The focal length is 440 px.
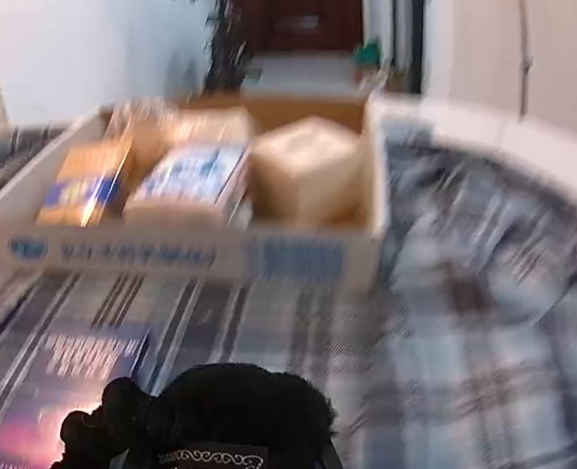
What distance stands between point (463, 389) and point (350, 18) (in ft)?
13.672

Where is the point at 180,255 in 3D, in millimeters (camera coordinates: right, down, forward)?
(-54, 10, 220)

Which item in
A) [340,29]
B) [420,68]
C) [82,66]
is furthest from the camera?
[340,29]

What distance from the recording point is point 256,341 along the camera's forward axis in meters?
0.196

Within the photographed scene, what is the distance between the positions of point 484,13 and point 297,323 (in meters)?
1.456

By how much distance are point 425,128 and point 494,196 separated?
184mm

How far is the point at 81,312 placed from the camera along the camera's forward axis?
215 mm

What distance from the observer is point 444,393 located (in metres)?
0.160

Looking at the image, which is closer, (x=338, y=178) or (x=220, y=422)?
(x=220, y=422)

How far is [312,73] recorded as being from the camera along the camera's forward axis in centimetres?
344.8

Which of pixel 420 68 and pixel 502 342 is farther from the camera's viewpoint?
pixel 420 68

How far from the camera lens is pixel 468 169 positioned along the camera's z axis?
29.2 centimetres

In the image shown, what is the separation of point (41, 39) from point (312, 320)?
1381 mm

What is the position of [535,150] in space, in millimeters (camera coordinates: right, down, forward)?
(259, -100, 406)

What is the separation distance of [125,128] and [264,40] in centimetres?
399.3

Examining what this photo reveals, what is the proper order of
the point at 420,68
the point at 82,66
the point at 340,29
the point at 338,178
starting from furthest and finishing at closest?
the point at 340,29
the point at 420,68
the point at 82,66
the point at 338,178

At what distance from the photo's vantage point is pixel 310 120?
13.94 inches

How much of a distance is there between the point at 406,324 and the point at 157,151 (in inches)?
8.06

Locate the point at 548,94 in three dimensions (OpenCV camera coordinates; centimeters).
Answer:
(93.0, -54.5, 132.6)

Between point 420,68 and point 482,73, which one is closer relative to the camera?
point 482,73

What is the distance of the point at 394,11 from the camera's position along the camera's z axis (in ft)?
8.798

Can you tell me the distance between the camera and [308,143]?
0.849ft

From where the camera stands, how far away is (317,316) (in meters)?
0.208
